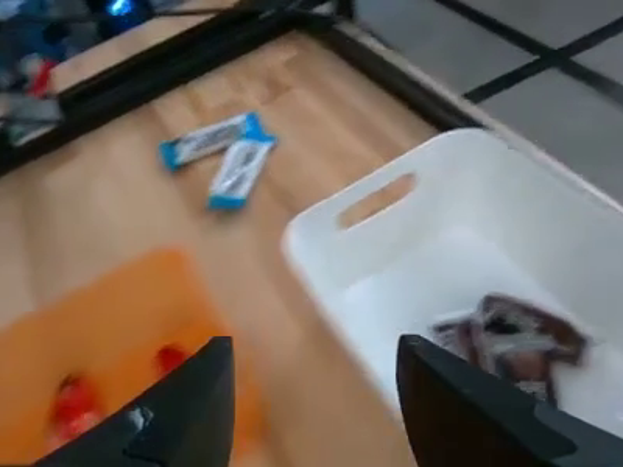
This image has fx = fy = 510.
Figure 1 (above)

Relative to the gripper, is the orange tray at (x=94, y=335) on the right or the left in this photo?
Left
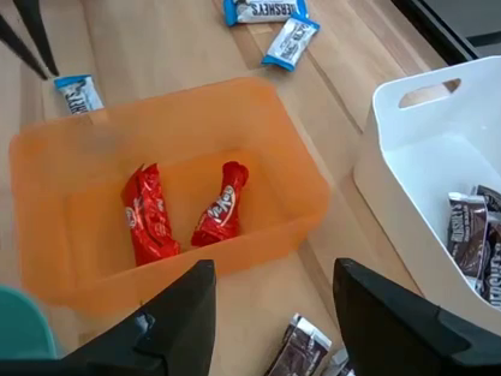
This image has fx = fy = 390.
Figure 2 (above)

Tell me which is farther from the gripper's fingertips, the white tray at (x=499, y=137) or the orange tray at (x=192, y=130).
The white tray
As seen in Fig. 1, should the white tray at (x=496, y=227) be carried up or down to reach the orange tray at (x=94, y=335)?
Down
